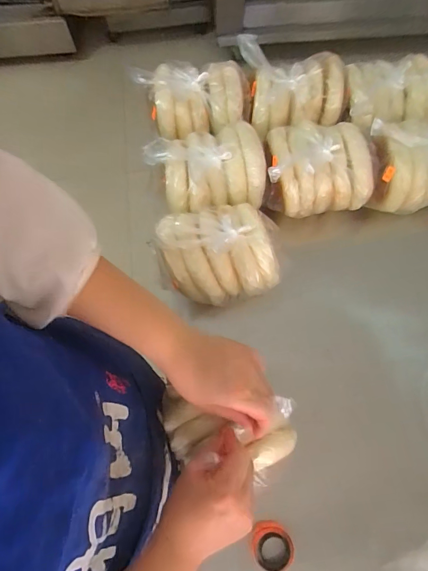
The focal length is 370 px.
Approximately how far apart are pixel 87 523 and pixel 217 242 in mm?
323

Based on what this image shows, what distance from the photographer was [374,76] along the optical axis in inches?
23.43

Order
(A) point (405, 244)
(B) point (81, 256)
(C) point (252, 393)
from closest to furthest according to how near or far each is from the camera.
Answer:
(B) point (81, 256), (C) point (252, 393), (A) point (405, 244)

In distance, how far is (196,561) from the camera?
34.2 cm

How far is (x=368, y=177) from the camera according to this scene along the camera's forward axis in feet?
1.836

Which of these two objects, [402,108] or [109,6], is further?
[109,6]

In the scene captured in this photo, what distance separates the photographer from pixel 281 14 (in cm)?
166.0

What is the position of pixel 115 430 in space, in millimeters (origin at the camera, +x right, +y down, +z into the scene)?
(-98, 145, 368)

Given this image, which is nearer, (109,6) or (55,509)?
(55,509)

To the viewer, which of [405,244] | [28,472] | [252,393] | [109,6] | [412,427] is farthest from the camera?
[109,6]

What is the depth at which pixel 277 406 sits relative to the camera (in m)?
0.381

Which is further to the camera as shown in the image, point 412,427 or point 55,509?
point 412,427

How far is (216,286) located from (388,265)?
41.4 centimetres

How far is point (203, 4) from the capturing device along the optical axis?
1.729 metres

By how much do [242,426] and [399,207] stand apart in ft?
1.415

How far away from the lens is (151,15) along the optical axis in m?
1.676

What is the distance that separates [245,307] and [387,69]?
45.1cm

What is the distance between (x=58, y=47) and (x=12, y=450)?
2.114 meters

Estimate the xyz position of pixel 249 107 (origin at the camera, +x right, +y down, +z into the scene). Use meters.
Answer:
(0.058, -0.287, 0.594)

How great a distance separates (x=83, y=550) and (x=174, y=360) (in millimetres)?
166

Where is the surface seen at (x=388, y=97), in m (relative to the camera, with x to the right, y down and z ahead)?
(0.283, -0.304, 0.596)

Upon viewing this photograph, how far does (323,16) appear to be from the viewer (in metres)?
1.690

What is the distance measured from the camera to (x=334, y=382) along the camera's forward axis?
0.607 m
